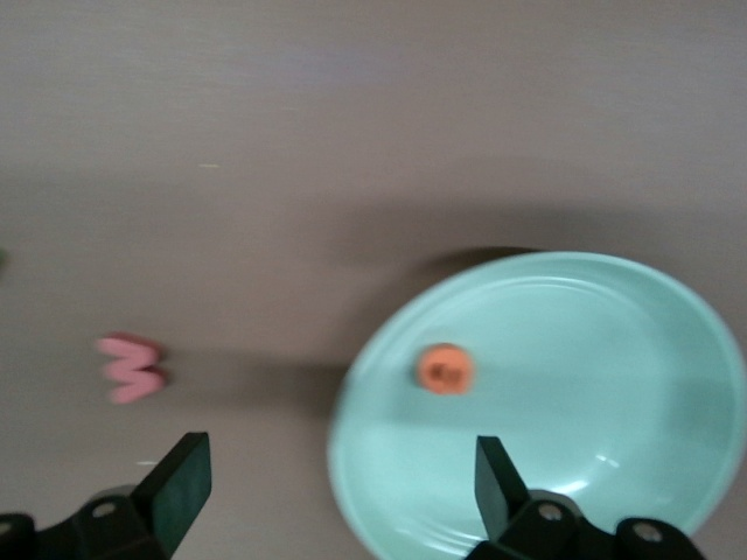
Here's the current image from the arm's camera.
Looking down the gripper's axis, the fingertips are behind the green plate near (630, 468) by 7.3 centimetres.
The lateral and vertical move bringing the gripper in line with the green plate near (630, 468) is 15.0 centimetres to the right and 5.1 centimetres down.
